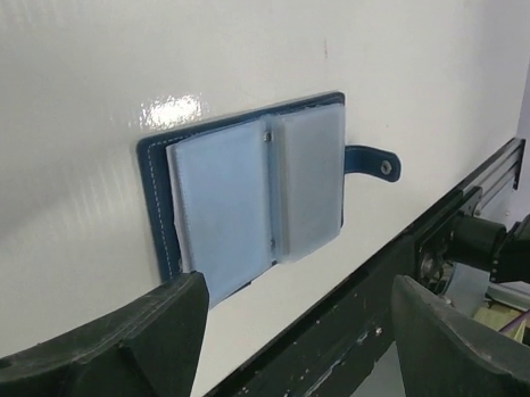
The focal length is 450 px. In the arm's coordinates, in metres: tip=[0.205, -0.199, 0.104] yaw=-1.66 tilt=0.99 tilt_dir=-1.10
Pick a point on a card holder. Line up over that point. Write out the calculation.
Card holder: at (243, 190)
Spot straight below the gripper: (133, 210)
Gap right in the picture ≈ 0.062 m
Gap up in the picture ≈ -0.005 m (measured in the arm's xy plane; from this camera angle, the point appears above the landing spot)
Picture right, in the arm's axes = (cos(yaw), sin(yaw)) = (cos(-1.66), sin(-1.66)) = (-0.089, -0.996)
Picture up, in the arm's axes = (-sin(yaw), cos(yaw)) = (0.996, -0.089)
Move = gap right × picture right + gap up × picture up = 0.062 × (-0.089, -0.996) + (-0.005) × (0.996, -0.089) = (-0.010, -0.061) m
Target = tip + move = (0.205, -0.199) + (-0.010, -0.061) = (0.195, -0.260) m
Distance to move = √((-0.010)² + (-0.061)²) = 0.062 m
Lined up before the move (within 0.02 m)? 0.062 ≥ 0.02, so no
